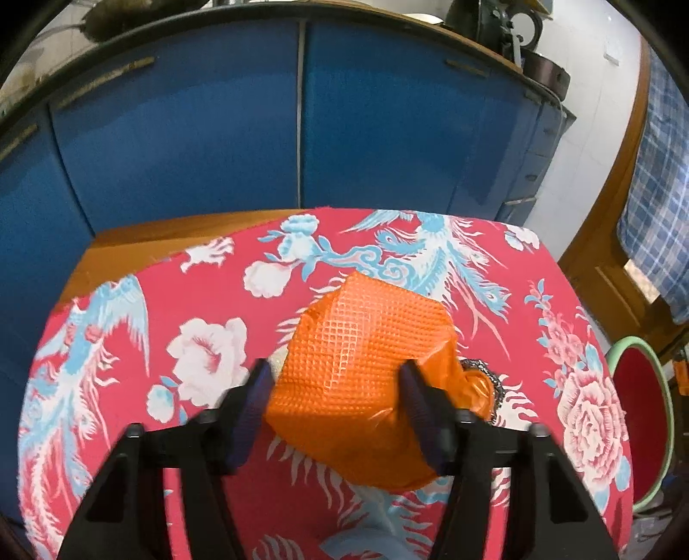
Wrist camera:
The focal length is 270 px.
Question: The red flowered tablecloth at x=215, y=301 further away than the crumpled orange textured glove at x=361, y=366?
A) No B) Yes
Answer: B)

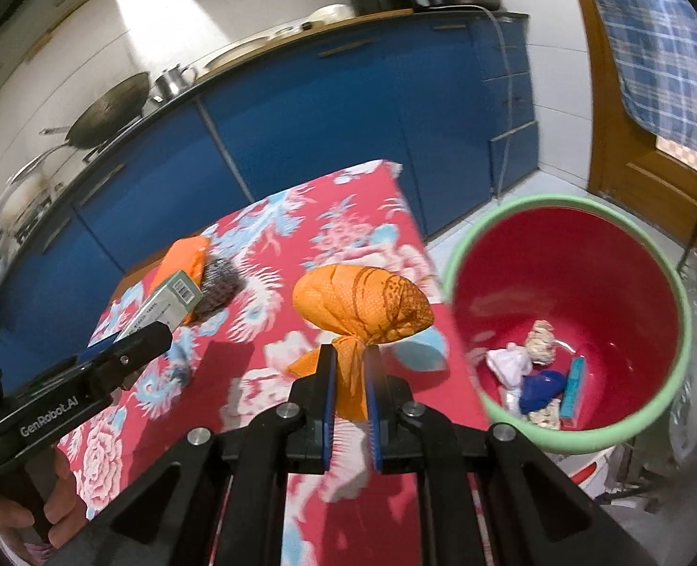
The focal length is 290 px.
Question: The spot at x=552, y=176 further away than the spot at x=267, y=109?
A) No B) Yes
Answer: B)

